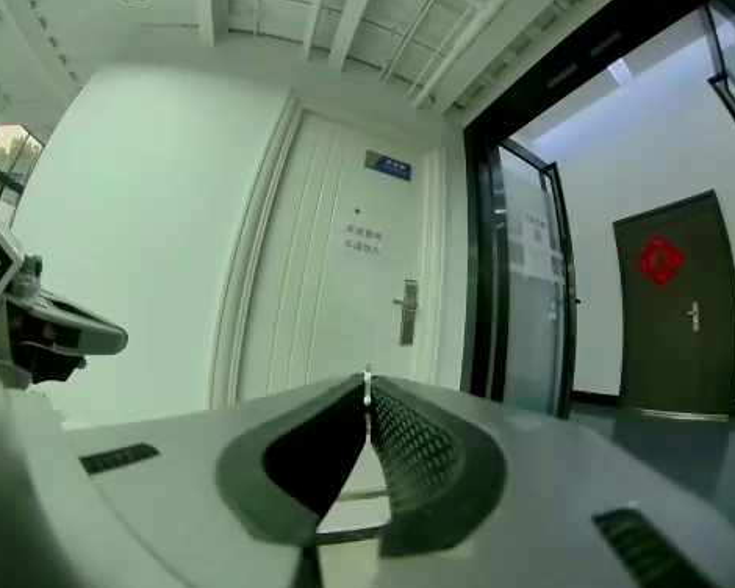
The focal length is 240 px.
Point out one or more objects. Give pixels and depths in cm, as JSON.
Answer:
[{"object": "thin key", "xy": [366, 385], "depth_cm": 10.7}]

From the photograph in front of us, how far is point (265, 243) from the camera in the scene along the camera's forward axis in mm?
999

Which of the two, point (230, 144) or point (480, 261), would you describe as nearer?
point (230, 144)

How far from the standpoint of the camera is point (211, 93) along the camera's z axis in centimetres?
88.3

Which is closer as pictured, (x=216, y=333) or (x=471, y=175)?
(x=216, y=333)

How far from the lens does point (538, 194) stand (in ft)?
4.73

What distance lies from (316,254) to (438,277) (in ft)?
2.13

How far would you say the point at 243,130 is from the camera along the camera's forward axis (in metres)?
0.95

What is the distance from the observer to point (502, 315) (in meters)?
1.18

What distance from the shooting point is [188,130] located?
2.773 ft

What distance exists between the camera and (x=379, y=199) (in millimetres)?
1216

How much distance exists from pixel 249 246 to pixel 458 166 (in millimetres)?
1408

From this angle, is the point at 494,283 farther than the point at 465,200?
No

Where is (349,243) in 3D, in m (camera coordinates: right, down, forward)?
(-0.089, -0.250, 1.140)

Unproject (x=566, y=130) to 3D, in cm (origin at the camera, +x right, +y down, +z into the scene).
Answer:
(334.0, -261.0, 263.8)

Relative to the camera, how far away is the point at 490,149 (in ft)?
4.30

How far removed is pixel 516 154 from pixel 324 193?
1473 millimetres

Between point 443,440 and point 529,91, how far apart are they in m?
1.88
